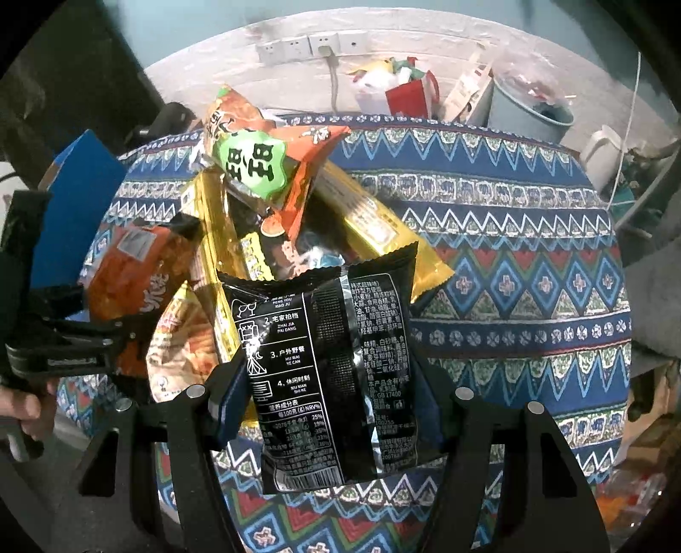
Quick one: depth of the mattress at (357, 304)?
I can't spot any mattress.
The surface at (464, 169): less than 0.4 m from camera?
yes
